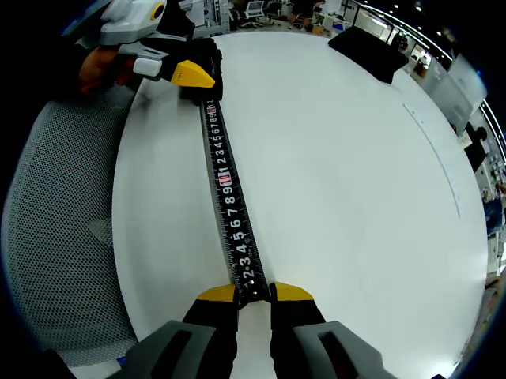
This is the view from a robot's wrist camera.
Edge to edge, the black tape measure spans 2 cm.
In this image, the depth of the black tape measure is roughly 12 cm.
